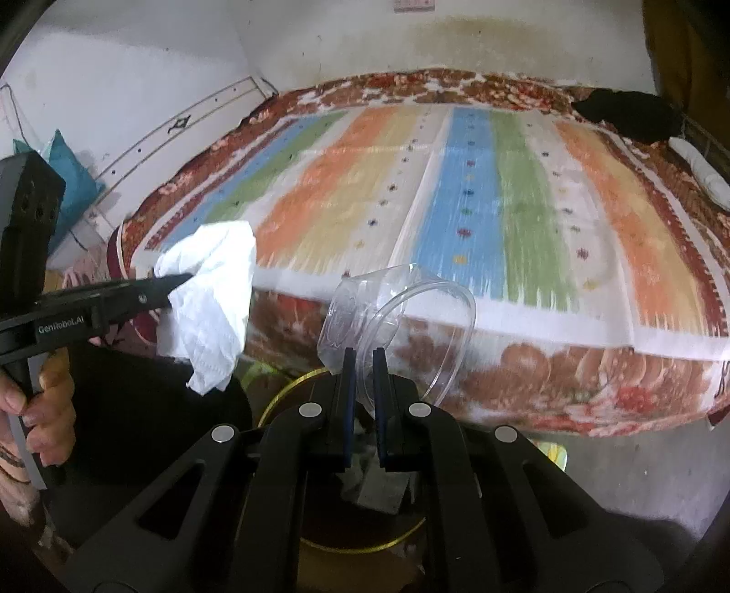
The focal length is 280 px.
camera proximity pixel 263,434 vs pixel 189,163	Pixel 263,434.
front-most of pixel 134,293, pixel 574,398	Pixel 134,293.
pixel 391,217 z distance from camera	17.2 inches.
